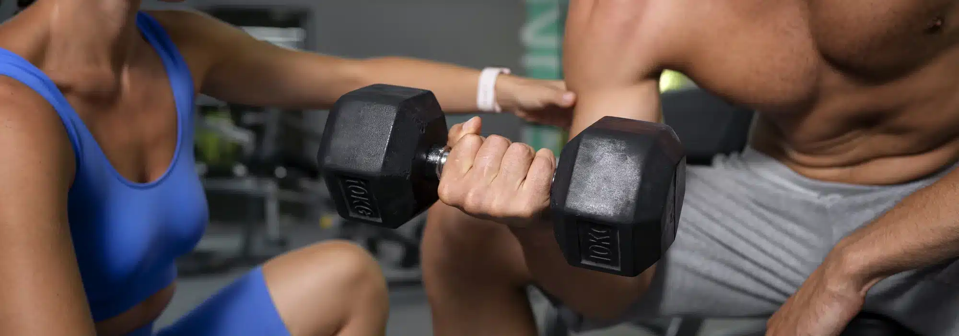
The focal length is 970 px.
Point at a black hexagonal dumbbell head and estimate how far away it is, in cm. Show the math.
Position in the image: (617, 196)
Endpoints: (596, 269), (640, 121)
Apparent span = √((640 − 596)² + (269 − 121)²) = 154 px
Real span ≈ 11.3 cm
Depth = focal length × real span ÷ apparent span = 970 × 11.3 ÷ 154 = 71.2 cm
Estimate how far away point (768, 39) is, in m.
0.953
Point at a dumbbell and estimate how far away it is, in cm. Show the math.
Position in the image: (583, 191)
Endpoints: (321, 142), (681, 205)
Apparent span = √((681 − 321)² + (205 − 142)²) = 365 px
Real span ≈ 27.5 cm
Depth = focal length × real span ÷ apparent span = 970 × 27.5 ÷ 365 = 73.1 cm
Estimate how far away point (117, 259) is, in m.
0.873
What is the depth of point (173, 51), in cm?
97.6
